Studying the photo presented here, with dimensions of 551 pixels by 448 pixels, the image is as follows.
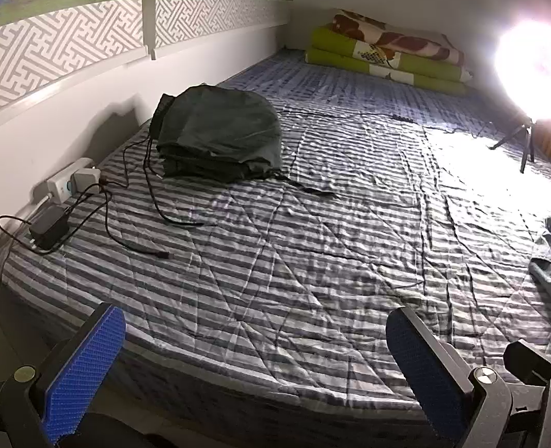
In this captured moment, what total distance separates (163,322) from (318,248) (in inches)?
10.56

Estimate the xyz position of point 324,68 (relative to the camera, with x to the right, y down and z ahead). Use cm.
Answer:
(27.6, -83.3, 157.7)

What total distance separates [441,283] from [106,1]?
0.845m

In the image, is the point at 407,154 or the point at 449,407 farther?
the point at 407,154

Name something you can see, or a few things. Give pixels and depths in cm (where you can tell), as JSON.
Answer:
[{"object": "ring light", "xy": [540, 69]}, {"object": "dark folded bag", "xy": [220, 134], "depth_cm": 70.6}, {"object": "striped bed cover", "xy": [305, 232], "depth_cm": 55.3}, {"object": "black adapter", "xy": [50, 227], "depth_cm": 48.2}, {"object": "power strip", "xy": [68, 183], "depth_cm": 57.8}]

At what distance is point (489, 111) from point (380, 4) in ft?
3.421

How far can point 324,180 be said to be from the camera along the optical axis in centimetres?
67.8

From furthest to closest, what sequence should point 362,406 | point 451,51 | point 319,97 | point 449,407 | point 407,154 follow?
point 451,51, point 319,97, point 407,154, point 362,406, point 449,407

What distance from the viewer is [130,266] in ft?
1.541

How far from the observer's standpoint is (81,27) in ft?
1.513

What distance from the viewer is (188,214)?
1.885 feet

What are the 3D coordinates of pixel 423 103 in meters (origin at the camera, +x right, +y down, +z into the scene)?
(0.664, -0.525, 1.245)

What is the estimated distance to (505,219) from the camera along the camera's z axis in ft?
1.976

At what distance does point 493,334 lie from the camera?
383 millimetres

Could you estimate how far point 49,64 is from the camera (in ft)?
1.405

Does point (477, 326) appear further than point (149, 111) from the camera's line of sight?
No

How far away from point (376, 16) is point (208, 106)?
169.1cm

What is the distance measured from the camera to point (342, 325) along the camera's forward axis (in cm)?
41.0
